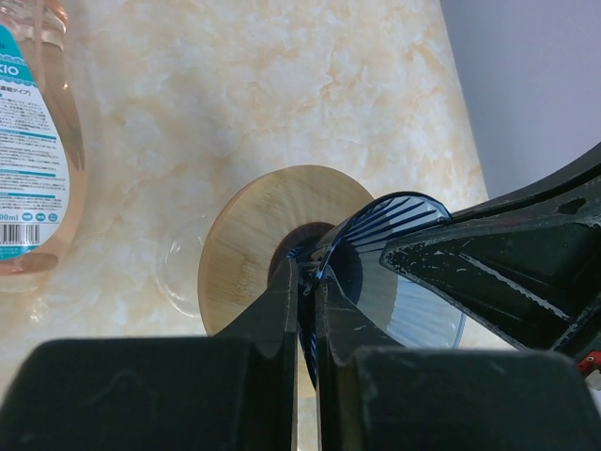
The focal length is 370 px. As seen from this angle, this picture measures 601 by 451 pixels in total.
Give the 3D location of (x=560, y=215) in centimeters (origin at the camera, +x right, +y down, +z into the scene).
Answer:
(9.2, -0.4, 13.1)

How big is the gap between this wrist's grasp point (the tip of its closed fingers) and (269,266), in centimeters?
2.9

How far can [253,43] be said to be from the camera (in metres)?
0.333

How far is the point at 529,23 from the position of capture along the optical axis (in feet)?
1.524

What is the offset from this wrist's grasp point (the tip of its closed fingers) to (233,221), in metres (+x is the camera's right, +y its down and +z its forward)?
(-0.033, -0.021, 0.017)

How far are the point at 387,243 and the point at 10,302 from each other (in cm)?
24.0

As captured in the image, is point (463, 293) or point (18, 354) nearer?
point (463, 293)

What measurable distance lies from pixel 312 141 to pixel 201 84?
11.7 cm

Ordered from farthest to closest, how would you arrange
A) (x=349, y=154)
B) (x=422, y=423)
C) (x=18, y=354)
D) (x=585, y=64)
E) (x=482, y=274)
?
(x=585, y=64) > (x=349, y=154) > (x=18, y=354) > (x=482, y=274) > (x=422, y=423)

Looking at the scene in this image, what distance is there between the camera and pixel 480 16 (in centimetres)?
50.4

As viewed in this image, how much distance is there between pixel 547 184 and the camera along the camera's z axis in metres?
0.152

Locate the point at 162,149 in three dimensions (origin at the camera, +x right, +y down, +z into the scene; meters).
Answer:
(-0.112, -0.060, 0.288)

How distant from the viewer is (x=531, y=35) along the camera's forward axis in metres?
0.467

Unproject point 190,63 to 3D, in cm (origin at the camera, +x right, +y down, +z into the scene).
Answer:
(-9.5, -13.4, 30.0)

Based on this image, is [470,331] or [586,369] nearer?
[586,369]

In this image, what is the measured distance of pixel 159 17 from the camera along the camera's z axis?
28.7 centimetres

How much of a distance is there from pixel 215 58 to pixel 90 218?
166 mm

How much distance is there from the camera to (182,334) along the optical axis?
11.59 inches

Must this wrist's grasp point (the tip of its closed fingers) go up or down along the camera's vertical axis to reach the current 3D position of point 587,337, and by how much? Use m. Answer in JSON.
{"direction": "down", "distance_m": 0.022}

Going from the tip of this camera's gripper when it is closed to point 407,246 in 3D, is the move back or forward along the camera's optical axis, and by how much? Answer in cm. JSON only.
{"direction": "forward", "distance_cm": 2.0}

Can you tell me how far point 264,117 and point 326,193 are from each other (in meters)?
0.175

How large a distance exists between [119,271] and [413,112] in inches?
14.58

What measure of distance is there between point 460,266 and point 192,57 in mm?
266

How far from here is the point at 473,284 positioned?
16.2 centimetres

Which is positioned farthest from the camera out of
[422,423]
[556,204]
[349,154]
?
[349,154]

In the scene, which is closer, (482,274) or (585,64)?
(482,274)

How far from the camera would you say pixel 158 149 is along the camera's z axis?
0.286 meters
